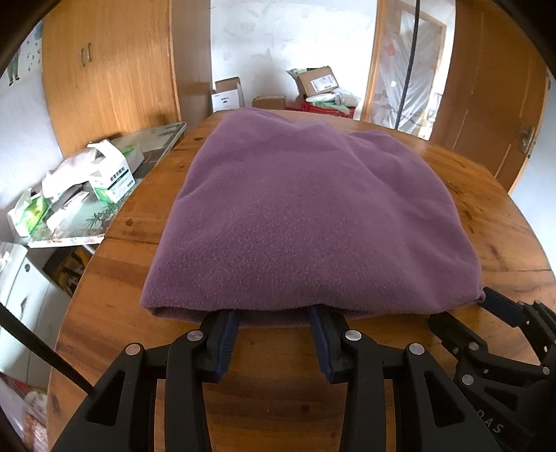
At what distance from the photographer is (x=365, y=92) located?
3.423 ft

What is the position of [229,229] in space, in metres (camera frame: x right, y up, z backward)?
(-0.023, 0.005, -0.105)

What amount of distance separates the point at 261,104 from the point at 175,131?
522mm

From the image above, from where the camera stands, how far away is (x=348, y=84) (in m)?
1.01

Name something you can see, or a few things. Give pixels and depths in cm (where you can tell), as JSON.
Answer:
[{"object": "round wooden table", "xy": [493, 209]}, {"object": "folded purple fleece garment", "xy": [313, 216], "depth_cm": 11.1}, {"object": "wooden wardrobe", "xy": [115, 70]}, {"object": "door", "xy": [500, 97]}, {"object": "side shelf", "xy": [87, 219]}]

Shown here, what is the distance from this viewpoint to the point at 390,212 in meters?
0.13

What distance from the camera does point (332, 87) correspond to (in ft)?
3.02

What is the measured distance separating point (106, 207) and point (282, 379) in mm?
504

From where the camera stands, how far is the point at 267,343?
0.12m

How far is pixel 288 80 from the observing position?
40.23 inches

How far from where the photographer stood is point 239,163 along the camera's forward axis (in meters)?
0.14

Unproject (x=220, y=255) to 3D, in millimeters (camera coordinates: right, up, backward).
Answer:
(-26, -7, -98)

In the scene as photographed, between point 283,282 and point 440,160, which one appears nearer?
point 283,282

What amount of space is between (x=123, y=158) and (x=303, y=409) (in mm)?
526

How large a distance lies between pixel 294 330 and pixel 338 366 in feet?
0.19

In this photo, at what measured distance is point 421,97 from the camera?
1207 mm

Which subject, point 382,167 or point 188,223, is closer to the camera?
point 188,223

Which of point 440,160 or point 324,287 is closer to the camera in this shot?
point 324,287
